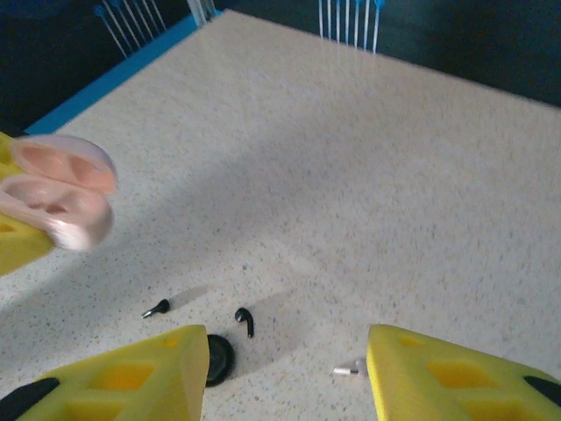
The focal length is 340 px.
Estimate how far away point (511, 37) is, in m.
0.44
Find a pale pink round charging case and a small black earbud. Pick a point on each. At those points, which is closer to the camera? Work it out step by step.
Pale pink round charging case: at (59, 197), depth: about 15.6 cm
Small black earbud: at (242, 315), depth: about 35.6 cm
Compare the depths: 15.6 < 35.6
Closer to the camera: pale pink round charging case
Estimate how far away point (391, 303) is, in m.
0.35
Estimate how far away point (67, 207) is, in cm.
15.4
